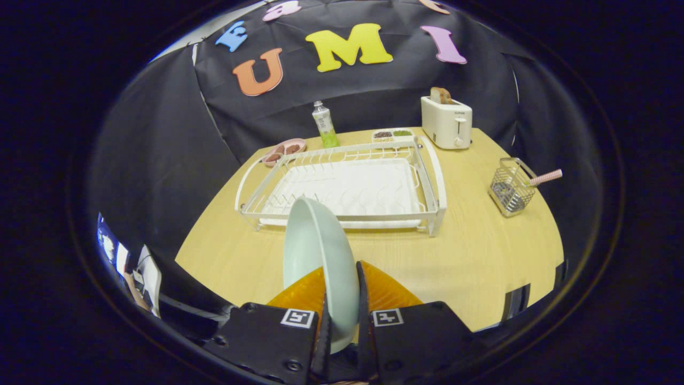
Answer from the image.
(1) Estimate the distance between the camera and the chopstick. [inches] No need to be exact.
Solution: not in the image
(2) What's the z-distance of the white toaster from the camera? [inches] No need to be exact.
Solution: 16 in
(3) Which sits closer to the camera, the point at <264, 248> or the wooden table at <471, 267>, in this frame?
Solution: the wooden table at <471, 267>
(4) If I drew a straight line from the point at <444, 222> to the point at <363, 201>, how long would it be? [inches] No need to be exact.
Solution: 7 in
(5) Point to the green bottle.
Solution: <324, 125>
